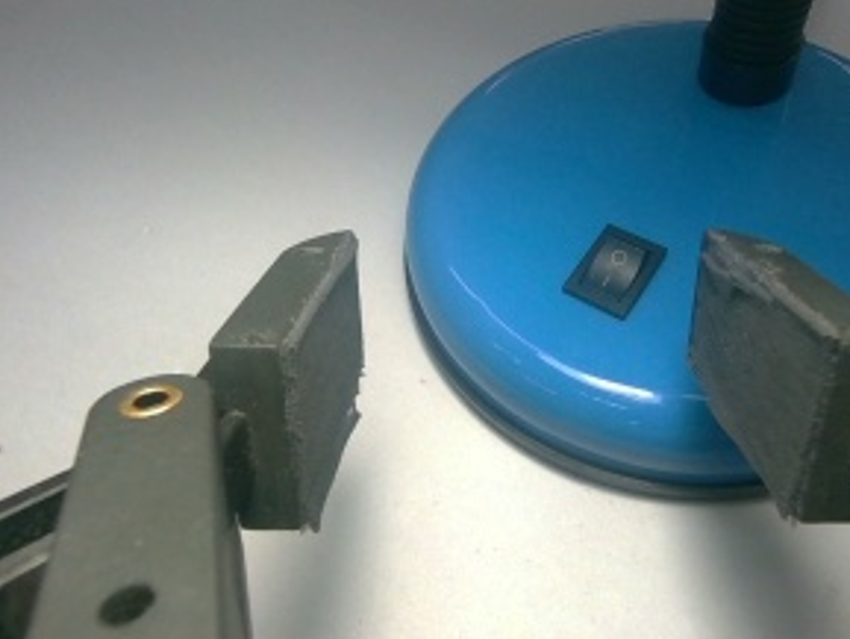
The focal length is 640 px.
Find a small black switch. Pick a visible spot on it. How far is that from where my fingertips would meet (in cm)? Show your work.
Where the fingertips would meet: at (531, 322), depth ~ 11.2 cm
Small black switch: at (613, 272), depth ~ 14.0 cm
Forward = object depth - fingertip depth = 14.0 - 11.2 = 2.8 cm
Right of the fingertips ~ 2.0 cm
Down from the fingertips ~ -0.9 cm
Distance = sqrt(forward**2 + right**2 + down**2) = sqrt(2.8**2 + 2.0**2 + (-0.9)**2) = 3.6 cm
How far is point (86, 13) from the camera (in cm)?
27.7
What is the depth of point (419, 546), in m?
0.138
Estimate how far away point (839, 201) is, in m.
0.147
